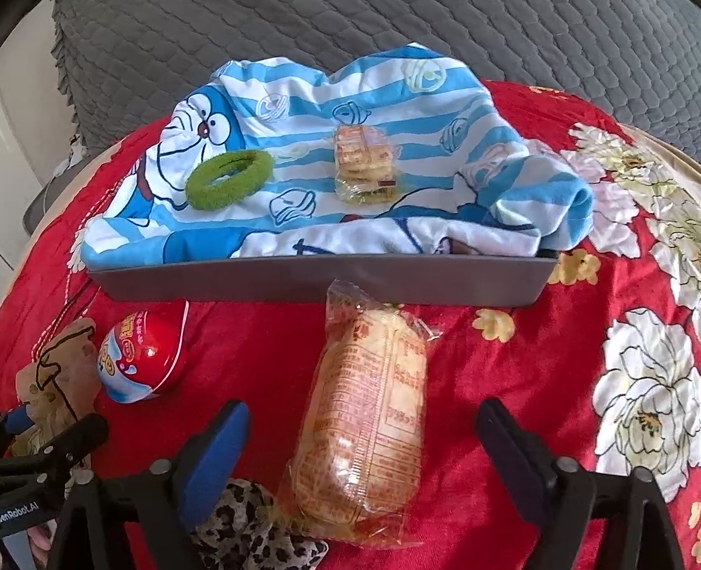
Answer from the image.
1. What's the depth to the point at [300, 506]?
About 7.8 cm.
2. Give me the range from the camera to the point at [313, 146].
About 25.6 cm.
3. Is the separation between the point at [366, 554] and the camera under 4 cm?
No.
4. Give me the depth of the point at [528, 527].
About 7.2 cm.
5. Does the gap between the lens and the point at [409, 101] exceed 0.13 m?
Yes.
